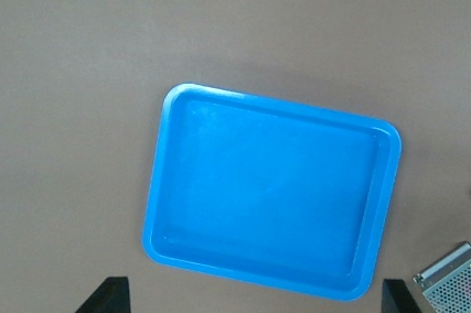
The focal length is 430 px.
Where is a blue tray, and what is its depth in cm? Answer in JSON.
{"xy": [270, 191], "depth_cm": 62.6}
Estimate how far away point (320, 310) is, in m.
0.64
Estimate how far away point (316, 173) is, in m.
0.62
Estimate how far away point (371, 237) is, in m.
0.61
